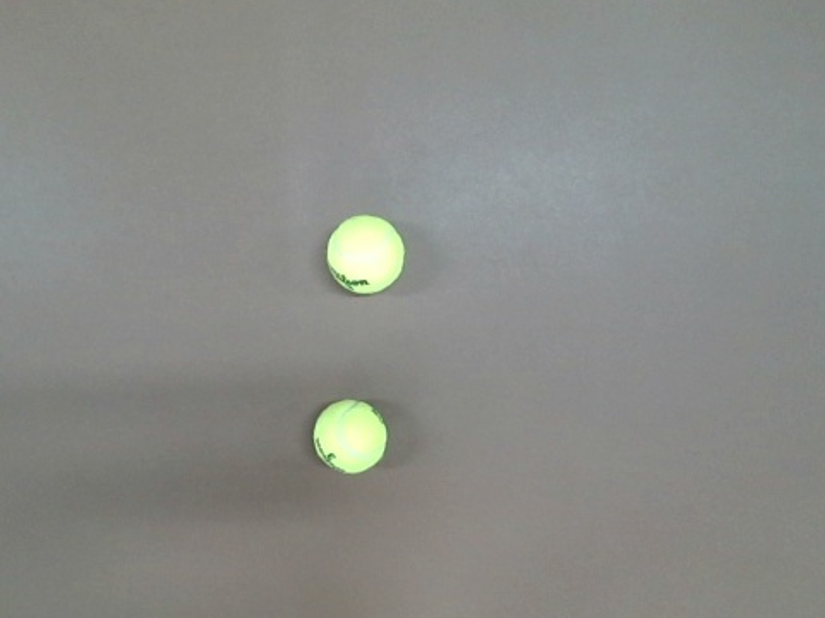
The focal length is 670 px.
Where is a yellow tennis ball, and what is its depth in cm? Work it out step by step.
Position in the image: (367, 244)
Edges: (366, 215), (366, 292)
Span in pixels = 292 - 215 = 77 px
Real span ≈ 6.6 cm
Distance = focal length × real span / span in pixels = 670 × 6.6 / 77 = 57.4 cm
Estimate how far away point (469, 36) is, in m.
0.58
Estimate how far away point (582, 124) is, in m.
0.59
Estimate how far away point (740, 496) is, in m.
0.66
